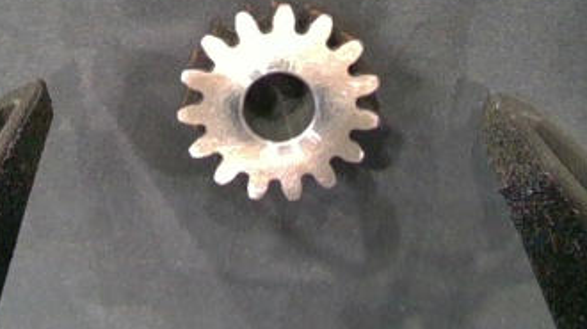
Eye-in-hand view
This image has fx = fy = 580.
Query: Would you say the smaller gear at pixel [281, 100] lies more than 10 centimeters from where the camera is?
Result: Yes.
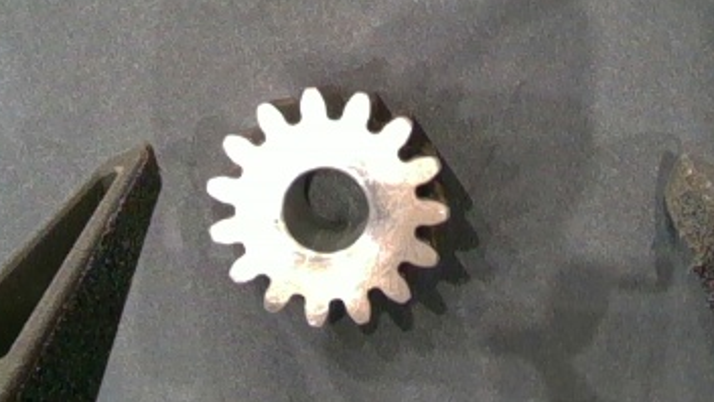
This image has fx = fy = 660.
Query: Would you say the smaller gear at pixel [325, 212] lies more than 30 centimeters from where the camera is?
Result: No.
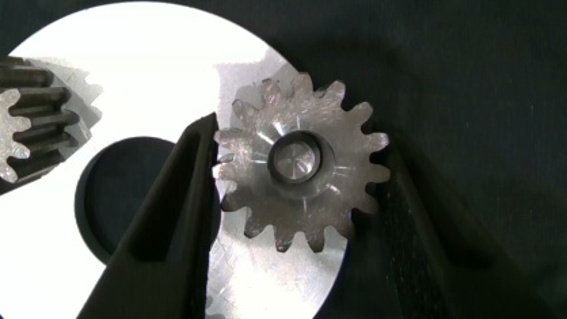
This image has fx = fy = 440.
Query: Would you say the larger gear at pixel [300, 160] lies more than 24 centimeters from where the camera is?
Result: No.
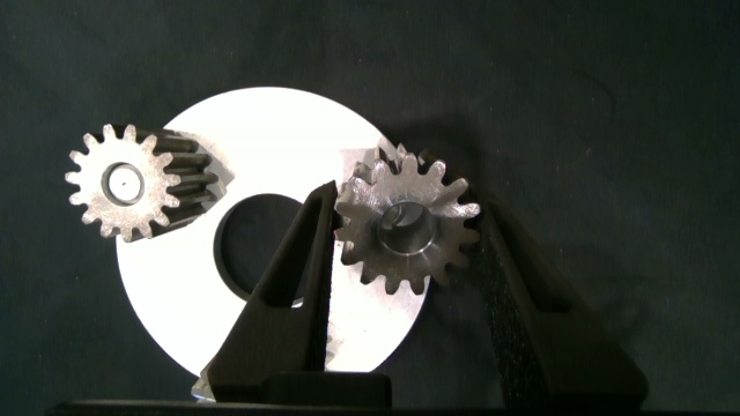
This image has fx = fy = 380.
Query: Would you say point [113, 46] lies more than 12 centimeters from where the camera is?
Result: Yes.
